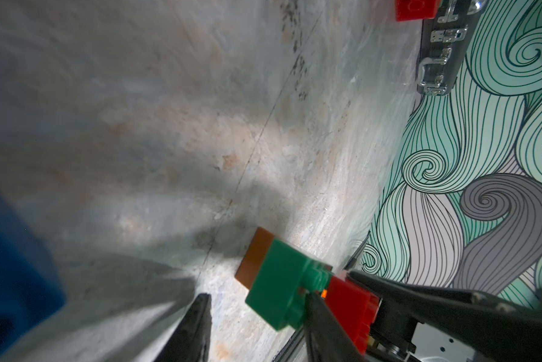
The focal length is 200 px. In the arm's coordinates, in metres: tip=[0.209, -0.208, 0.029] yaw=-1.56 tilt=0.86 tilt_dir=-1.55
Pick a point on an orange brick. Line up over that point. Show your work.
Orange brick: at (254, 254)
Spot straight below the gripper: (255, 300)
Error right in the image ≈ 0.019 m
Error up in the image ≈ 0.002 m
Image right, in the arm's axes = (cos(yaw), sin(yaw)) = (cos(-1.56), sin(-1.56)) = (0.011, -1.000)
Image up, in the arm's axes = (-sin(yaw), cos(yaw)) = (1.000, 0.011)
Move = error right * image right + error up * image up = 0.019 * (0.011, -1.000) + 0.002 * (1.000, 0.011) = (0.002, -0.019) m
New position = tip + move = (0.209, -0.208) + (0.002, -0.019) = (0.211, -0.227) m
Length of the move = sqrt(0.002^2 + (-0.019)^2) = 0.019 m
Already lined up (within 0.02 m)? 0.019 < 0.02, so yes
